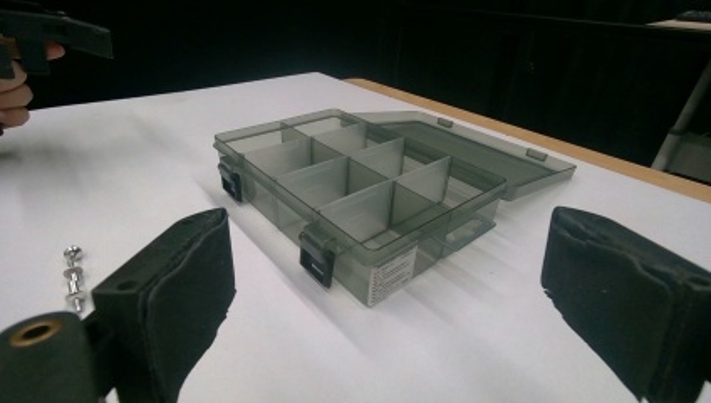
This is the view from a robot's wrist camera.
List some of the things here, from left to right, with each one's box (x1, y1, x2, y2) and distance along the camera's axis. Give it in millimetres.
silver metal screw: [64, 245, 86, 312], 199 mm
clear gray plastic organizer box: [215, 109, 575, 306], 236 mm

